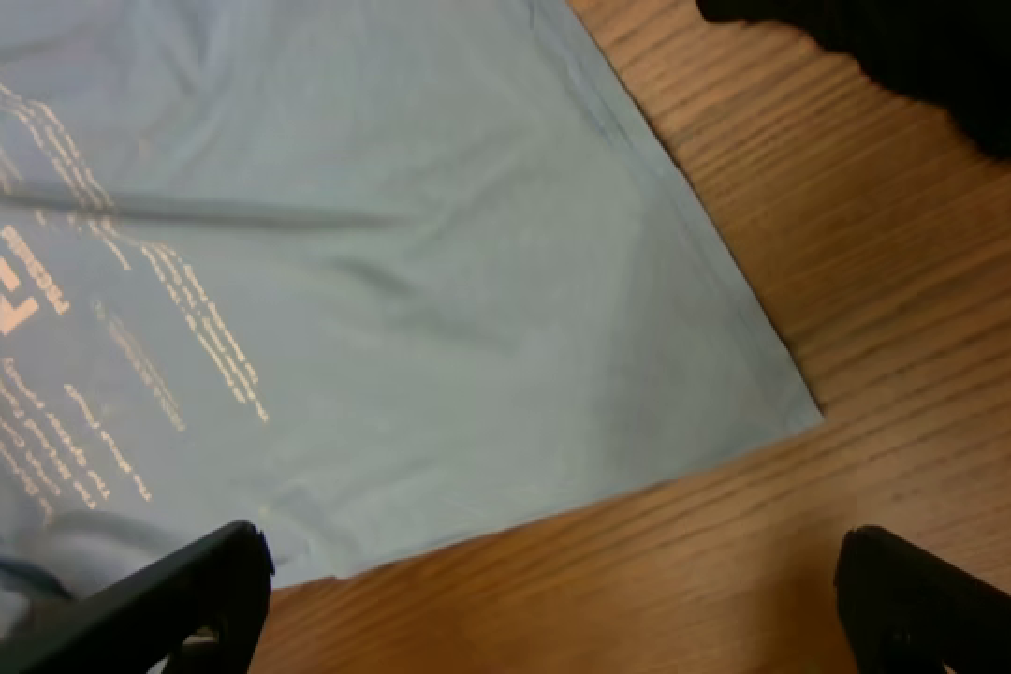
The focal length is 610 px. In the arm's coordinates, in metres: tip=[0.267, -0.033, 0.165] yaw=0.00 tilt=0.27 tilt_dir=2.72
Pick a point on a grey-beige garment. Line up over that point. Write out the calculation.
Grey-beige garment: pixel (364, 321)
Where the gripper would land: (657, 291)
Gap right in the image ≈ -0.142 m
Gap up in the image ≈ -0.025 m
Image right, in the arm's axes = (cos(yaw), sin(yaw)) = (cos(0.00), sin(0.00)) = (1.000, 0.000)
Image up, in the arm's axes = (-sin(yaw), cos(yaw)) = (0.000, 1.000)
Move = gap right * image right + gap up * image up = -0.142 * (1.000, 0.000) + (-0.025) * (0.000, 1.000) = (-0.142, -0.025) m
Target = tip + move = (0.267, -0.033) + (-0.142, -0.025) = (0.125, -0.058) m
Distance to move = sqrt((-0.142)^2 + (-0.025)^2) = 0.144 m
Lined up before the move (within 0.02 m)? 0.144 >= 0.02, so no
